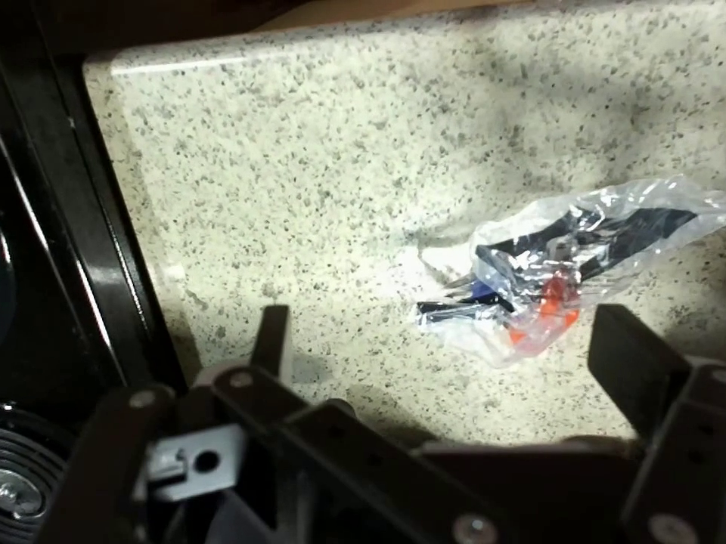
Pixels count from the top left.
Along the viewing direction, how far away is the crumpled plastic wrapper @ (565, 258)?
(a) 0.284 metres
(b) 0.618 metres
a

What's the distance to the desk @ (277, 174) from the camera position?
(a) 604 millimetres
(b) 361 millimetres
b

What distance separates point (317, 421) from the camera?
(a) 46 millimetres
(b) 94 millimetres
b

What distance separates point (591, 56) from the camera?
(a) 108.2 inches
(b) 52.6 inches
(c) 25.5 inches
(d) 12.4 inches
d

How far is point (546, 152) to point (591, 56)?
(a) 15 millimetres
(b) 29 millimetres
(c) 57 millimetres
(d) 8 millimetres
c

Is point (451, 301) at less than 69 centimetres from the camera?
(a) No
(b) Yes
b

